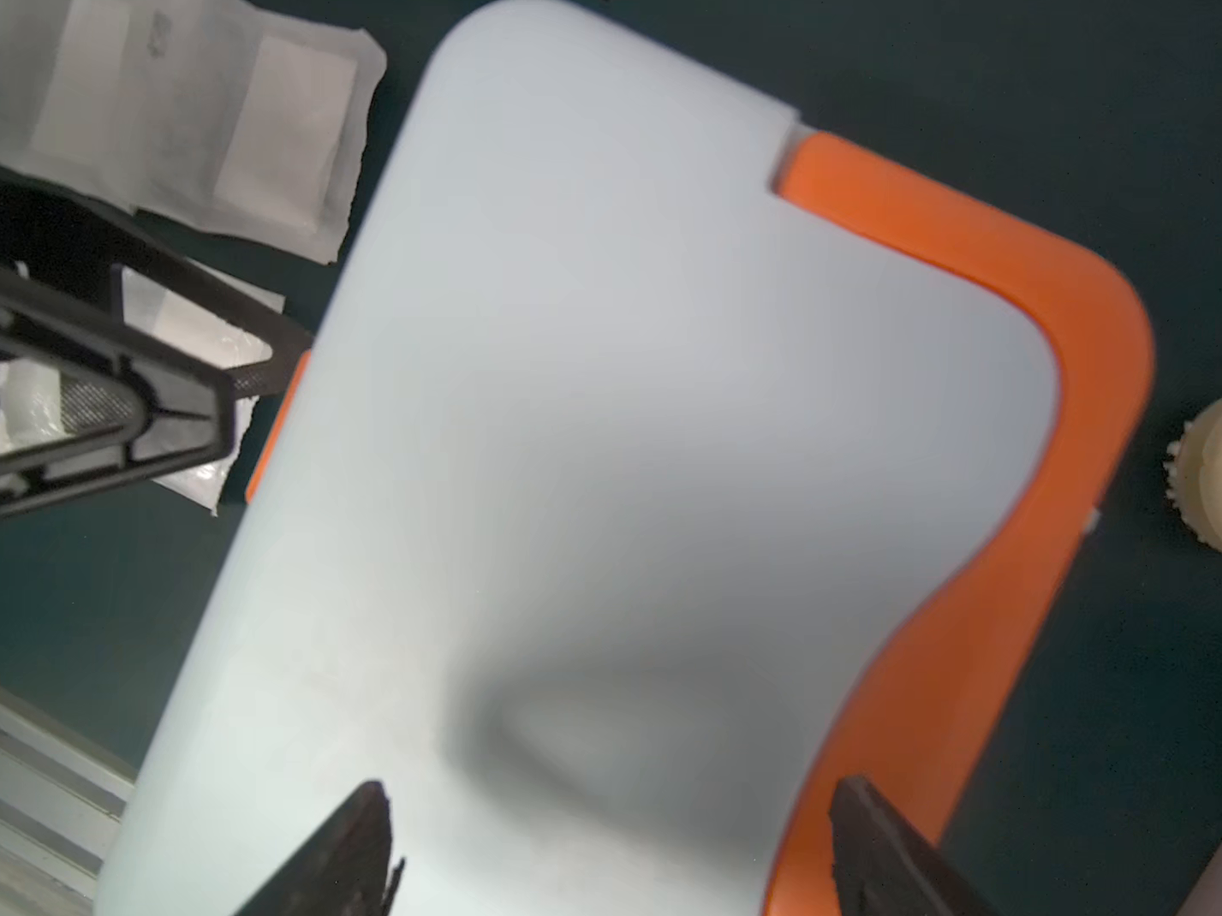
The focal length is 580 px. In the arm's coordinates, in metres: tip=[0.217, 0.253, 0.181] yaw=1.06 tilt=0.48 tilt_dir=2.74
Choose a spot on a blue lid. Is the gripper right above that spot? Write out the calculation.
Blue lid: pixel (653, 431)
Going straight down, the gripper lands at: (607, 773)
Offset right in the image ≈ 0.009 m
Offset up in the image ≈ 0.061 m
Image right, in the arm's axes = (cos(yaw), sin(yaw)) = (cos(1.06), sin(1.06)) = (0.489, 0.872)
Image up, in the arm's axes = (-sin(yaw), cos(yaw)) = (-0.872, 0.489)
Move = offset right × image right + offset up × image up = 0.009 × (0.489, 0.872) + 0.061 × (-0.872, 0.489) = (-0.049, 0.038) m
New position = tip + move = (0.217, 0.253) + (-0.049, 0.038) = (0.168, 0.291) m
Distance to move = √((-0.049)² + 0.038²) = 0.062 m
Lined up (within 0.02 m)? 0.062 ≥ 0.02, so no
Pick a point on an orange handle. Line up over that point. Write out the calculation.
Orange handle: pixel (1105, 339)
Going straight down, the gripper lands at: (607, 773)
Offset right in the image ≈ 0.090 m
Offset up in the image ≈ 0.076 m
Image right, in the arm's axes = (cos(yaw), sin(yaw)) = (cos(1.06), sin(1.06)) = (0.489, 0.872)
Image up, in the arm's axes = (-sin(yaw), cos(yaw)) = (-0.872, 0.489)
Move = offset right × image right + offset up × image up = 0.090 × (0.489, 0.872) + 0.076 × (-0.872, 0.489) = (-0.022, 0.116) m
New position = tip + move = (0.217, 0.253) + (-0.022, 0.116) = (0.195, 0.369) m
Distance to move = √((-0.022)² + 0.116²) = 0.118 m
Lined up before the move (within 0.02 m)? 0.118 ≥ 0.02, so no
